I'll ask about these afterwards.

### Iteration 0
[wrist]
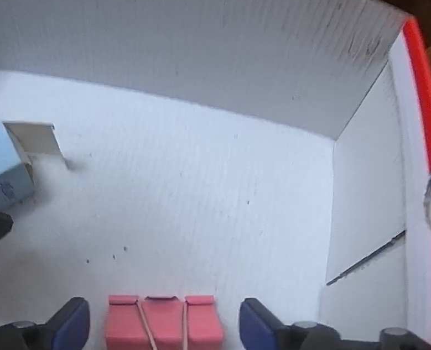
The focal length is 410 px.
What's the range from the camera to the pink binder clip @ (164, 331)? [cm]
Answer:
16.8
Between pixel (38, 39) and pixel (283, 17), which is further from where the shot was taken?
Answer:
pixel (38, 39)
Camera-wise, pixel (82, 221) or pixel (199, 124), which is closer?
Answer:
pixel (82, 221)

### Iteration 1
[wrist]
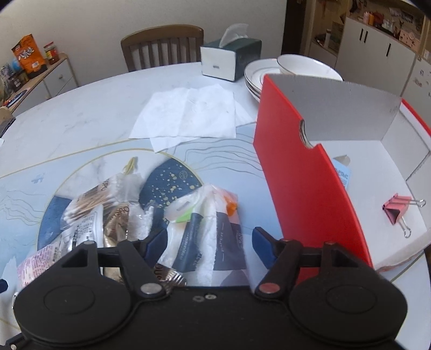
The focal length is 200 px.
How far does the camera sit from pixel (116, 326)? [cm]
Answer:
3.8
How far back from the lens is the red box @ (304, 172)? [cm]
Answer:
14.2
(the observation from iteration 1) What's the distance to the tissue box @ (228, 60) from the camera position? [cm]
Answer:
34.8
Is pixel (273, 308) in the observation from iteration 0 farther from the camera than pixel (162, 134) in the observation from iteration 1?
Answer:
no
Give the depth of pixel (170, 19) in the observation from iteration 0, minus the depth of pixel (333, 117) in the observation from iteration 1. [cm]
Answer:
-3.4
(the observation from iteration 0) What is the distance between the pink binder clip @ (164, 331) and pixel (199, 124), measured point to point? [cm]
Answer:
12.9
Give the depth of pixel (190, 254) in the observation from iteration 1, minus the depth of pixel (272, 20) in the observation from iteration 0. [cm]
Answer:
-5.7
